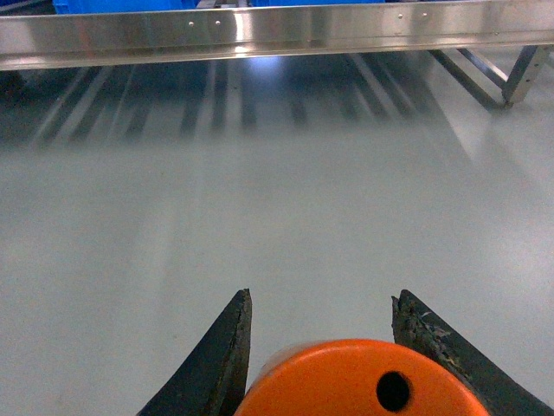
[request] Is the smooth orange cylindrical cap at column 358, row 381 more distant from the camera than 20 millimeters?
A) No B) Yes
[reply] B
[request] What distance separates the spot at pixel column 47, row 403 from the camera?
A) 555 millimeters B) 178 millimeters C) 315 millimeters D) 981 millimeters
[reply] A
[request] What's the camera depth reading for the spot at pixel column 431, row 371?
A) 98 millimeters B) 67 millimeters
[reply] B
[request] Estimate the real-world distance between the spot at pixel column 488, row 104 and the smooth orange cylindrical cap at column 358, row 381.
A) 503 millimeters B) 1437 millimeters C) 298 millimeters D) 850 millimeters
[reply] B
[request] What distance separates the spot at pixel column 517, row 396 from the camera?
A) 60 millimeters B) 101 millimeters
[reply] A
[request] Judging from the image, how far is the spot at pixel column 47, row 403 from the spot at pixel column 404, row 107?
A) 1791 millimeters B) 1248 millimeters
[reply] B
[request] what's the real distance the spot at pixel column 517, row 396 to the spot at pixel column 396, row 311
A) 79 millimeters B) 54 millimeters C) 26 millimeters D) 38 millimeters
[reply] C
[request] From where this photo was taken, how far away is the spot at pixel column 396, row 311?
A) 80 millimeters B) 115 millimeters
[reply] A
